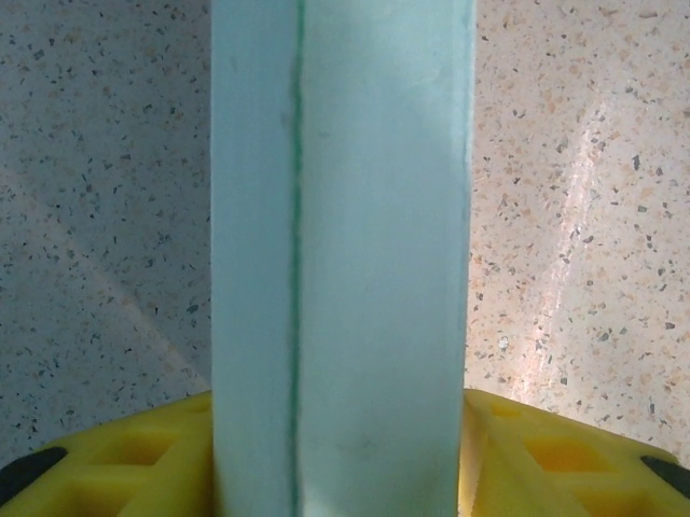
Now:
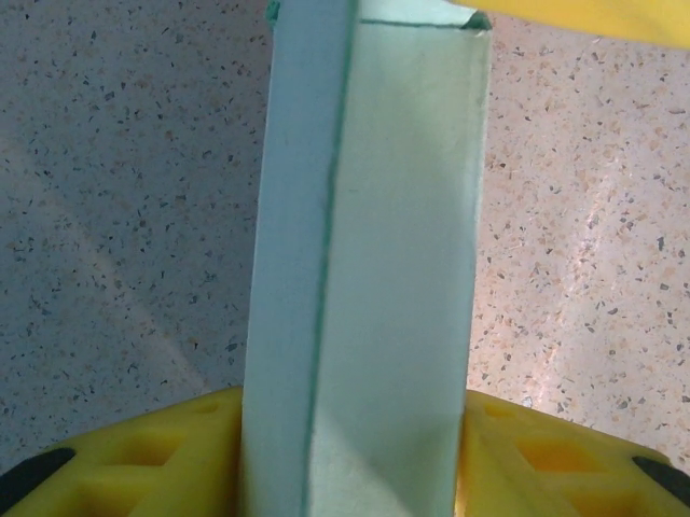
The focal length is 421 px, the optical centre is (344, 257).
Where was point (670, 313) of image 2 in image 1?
[649, 237]
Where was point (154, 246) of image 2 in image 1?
[103, 210]
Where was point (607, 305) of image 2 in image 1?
[582, 233]
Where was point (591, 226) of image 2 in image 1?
[560, 150]
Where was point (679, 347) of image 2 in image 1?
[660, 272]
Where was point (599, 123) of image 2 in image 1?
[564, 36]
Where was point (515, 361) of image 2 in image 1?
[488, 300]
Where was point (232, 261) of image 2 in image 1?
[184, 219]
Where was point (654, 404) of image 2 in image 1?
[637, 333]
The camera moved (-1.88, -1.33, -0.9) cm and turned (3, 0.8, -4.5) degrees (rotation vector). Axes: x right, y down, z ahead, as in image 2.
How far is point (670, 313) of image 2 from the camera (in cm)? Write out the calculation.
Match in image 1: (649, 237)
Lens distortion: small
Corrected for the turn = (649, 237) rotated by (-3, -0.8, 4.5) degrees = (640, 283)
Disparity in x = 640 - 670 = -30 px
Pixels from centre = 640 - 344 = 296 px
Depth = (focal length · move right - pixels from centre · move ahead) / disparity = (421 · (-1.88) - 296 · (-0.9)) / (-30) = (-791.48 - (-266.4)) / (-30) = -525.08 / (-30) = 17.5 cm
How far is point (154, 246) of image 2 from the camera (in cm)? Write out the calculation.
Match in image 1: (103, 210)
Lens distortion: small
Corrected for the turn = (103, 210) rotated by (-3, -0.8, 4.5) degrees = (100, 213)
Disparity in x = 100 - 154 = -54 px
Pixels from centre = 100 - 344 = -244 px
Depth = (focal length · move right - pixels from centre · move ahead) / disparity = (421 · (-1.88) - (-244) · (-0.9)) / (-54) = (-791.48 - 219.6) / (-54) = -1011.08 / (-54) = 18.7 cm
